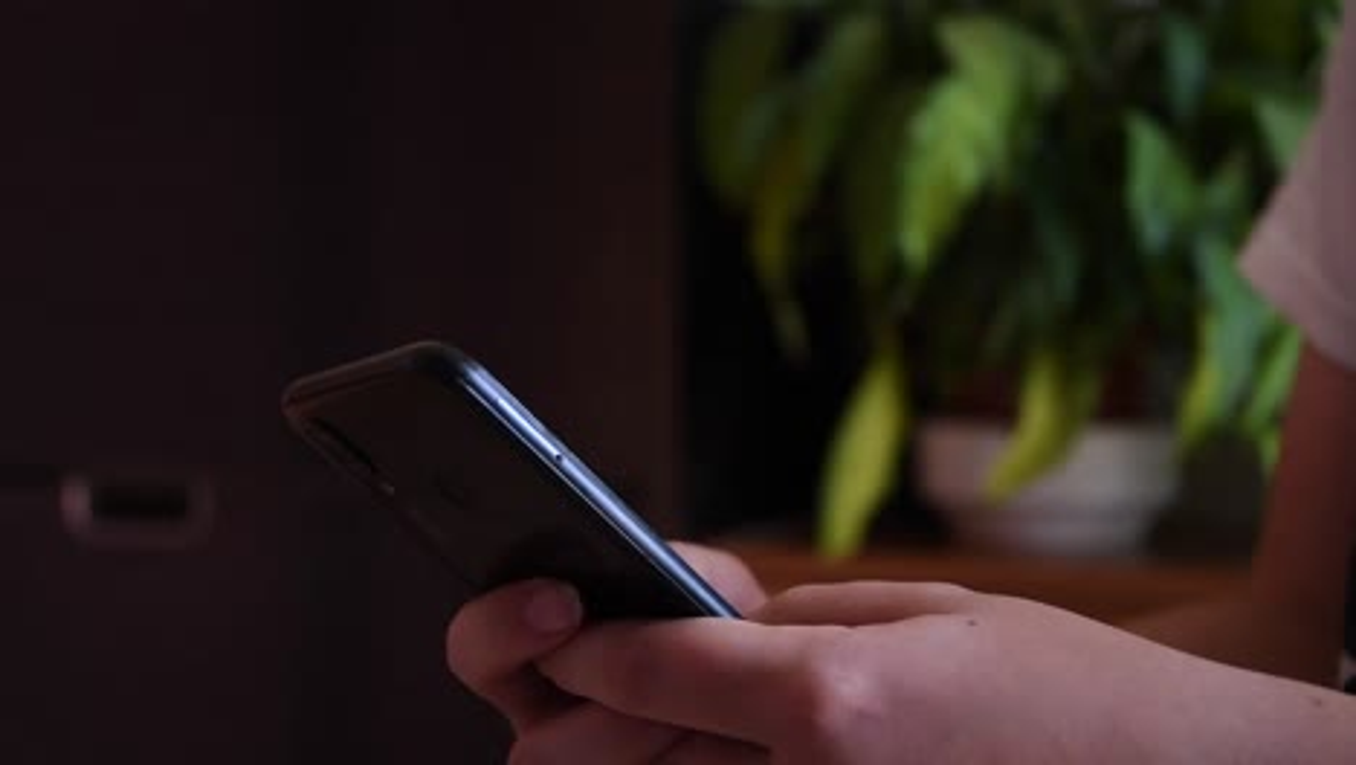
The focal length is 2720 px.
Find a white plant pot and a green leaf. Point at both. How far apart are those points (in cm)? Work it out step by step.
White plant pot: pixel (1056, 499), depth: about 160.6 cm
Green leaf: pixel (969, 126), depth: about 151.8 cm
Gap across the image: about 22.1 cm
Depth gap = 160.6 - 151.8 = 8.8 cm
Straight-line distance = sqrt(gap across the image^2 + depth gap^2) = sqrt(22.1^2 + 8.8^2) = 23.8 cm
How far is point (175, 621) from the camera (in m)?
1.671
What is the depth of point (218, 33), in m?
1.645
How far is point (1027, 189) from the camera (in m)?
1.569
